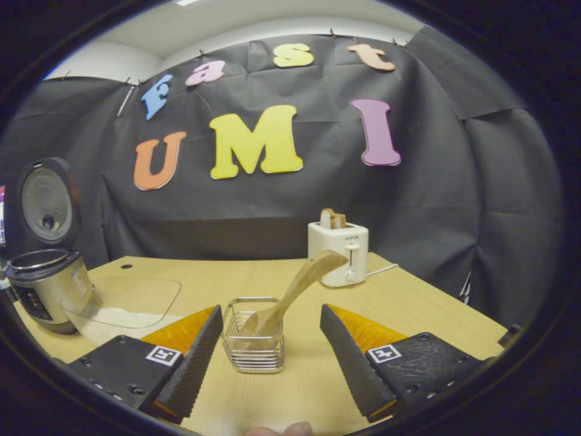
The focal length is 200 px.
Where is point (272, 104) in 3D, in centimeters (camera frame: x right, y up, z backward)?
(-5.4, 51.0, -66.8)

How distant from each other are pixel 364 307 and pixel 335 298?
0.246 feet

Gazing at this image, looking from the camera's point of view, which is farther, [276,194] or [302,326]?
[276,194]

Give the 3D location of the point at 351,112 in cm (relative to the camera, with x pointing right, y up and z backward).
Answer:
(23.6, 44.8, -62.5)

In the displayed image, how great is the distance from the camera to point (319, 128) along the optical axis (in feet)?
2.128

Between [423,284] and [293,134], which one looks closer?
[423,284]

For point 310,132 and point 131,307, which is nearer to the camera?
point 131,307

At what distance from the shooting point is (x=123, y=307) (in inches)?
12.03

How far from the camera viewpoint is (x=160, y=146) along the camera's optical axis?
748 millimetres

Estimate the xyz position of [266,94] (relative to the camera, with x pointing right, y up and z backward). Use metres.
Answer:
(-0.077, 0.580, -0.669)

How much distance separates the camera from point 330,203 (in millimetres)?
680

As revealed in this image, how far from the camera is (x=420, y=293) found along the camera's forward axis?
0.390m

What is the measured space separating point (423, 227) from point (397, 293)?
39.0 cm

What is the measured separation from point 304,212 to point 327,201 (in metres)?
0.089

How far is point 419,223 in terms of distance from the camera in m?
0.654

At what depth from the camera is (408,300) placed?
0.369 metres

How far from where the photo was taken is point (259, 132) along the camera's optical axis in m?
0.679

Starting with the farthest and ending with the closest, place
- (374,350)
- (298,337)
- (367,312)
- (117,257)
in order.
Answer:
(117,257), (367,312), (298,337), (374,350)

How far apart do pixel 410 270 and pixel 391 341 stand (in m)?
0.754

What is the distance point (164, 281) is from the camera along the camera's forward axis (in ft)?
1.669

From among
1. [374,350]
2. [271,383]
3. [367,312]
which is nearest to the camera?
[374,350]

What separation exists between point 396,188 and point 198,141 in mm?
805

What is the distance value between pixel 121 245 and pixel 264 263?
0.833 meters
